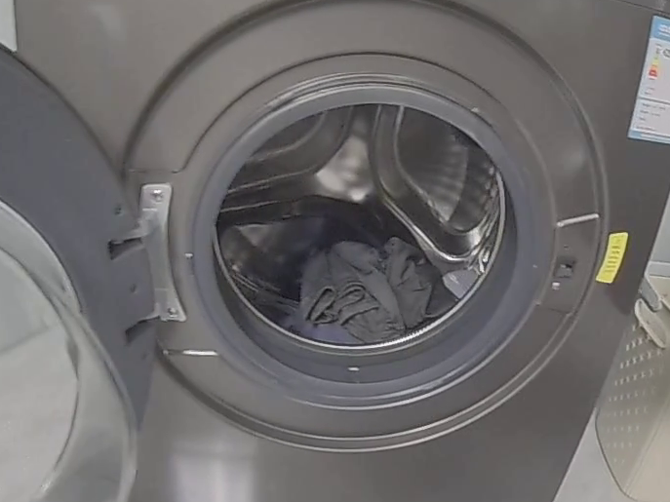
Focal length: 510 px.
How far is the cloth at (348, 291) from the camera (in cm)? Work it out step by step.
True span ≈ 16.8 cm
Opposite edges: (300, 291), (431, 291)
Span in pixels = 431 - 300 = 131 px
Depth = focal length · true span / span in pixels = 510 · 16.8 / 131 = 65.4 cm
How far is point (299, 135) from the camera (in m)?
0.649
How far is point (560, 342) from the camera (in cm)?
52.8
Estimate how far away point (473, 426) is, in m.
0.569
